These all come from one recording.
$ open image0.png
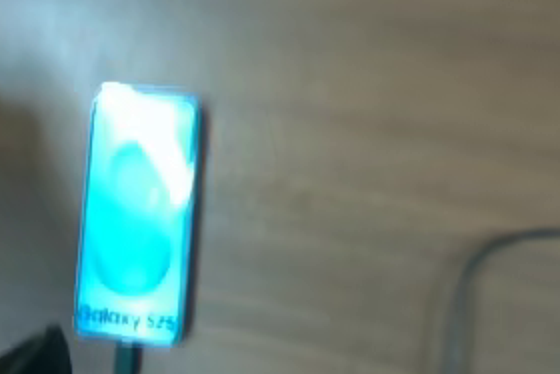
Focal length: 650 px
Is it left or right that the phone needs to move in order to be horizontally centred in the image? Right.
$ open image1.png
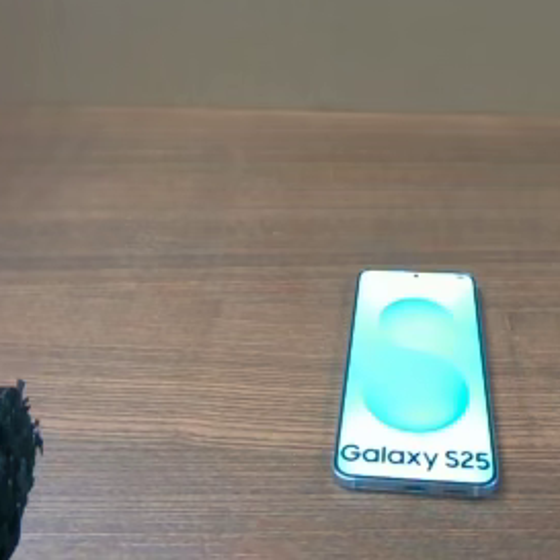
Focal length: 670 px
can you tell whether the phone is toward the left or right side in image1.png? Right.
